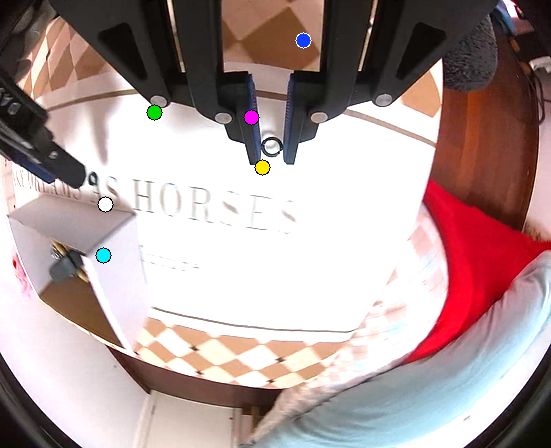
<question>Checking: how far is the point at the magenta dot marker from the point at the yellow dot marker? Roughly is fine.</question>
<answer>7 cm</answer>
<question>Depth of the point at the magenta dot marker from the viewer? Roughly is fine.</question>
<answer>8 cm</answer>
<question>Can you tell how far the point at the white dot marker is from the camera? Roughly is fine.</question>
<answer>15 cm</answer>
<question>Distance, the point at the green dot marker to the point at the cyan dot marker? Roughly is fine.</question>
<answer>11 cm</answer>
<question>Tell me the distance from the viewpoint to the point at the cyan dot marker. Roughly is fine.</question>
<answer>11 cm</answer>
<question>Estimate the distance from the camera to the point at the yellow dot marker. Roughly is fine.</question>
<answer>15 cm</answer>
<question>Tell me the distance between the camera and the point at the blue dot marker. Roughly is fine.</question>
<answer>11 cm</answer>
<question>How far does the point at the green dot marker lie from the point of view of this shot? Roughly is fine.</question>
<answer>13 cm</answer>
